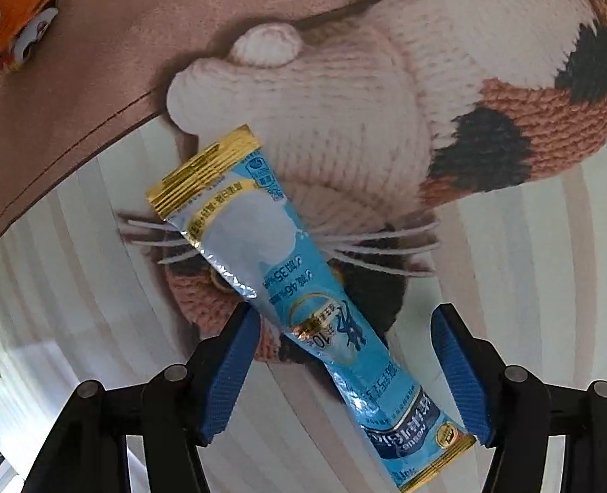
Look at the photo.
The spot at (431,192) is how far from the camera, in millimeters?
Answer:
110 millimeters
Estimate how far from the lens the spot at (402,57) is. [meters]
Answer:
0.099 meters
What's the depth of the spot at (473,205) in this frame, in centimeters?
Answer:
10.9 centimeters
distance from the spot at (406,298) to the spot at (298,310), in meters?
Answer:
0.045 meters
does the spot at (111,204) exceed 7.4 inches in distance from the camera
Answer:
no
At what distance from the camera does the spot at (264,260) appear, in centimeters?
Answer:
11.2 centimeters
